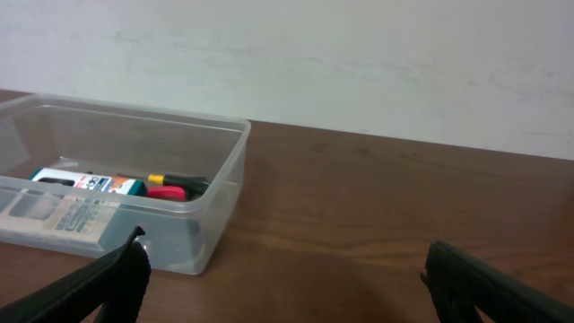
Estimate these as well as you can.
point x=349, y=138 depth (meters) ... 0.590
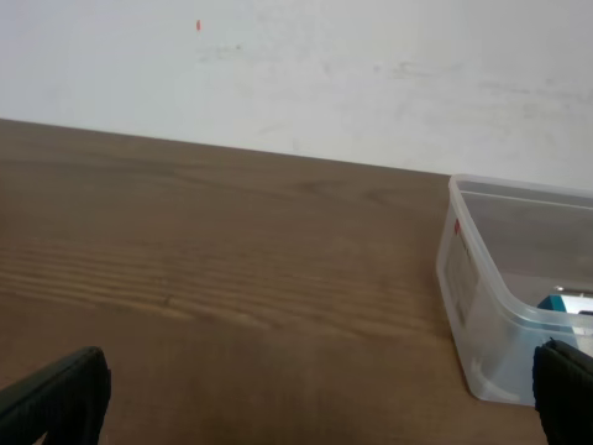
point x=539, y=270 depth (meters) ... 0.401
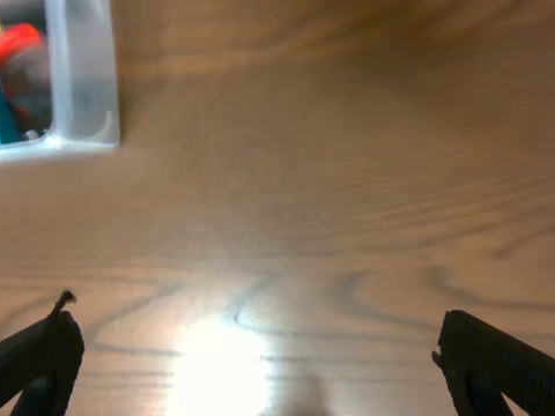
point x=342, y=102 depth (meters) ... 0.309
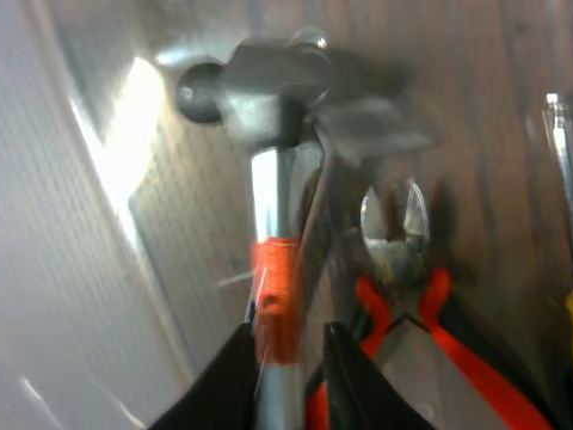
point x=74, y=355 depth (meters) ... 0.163
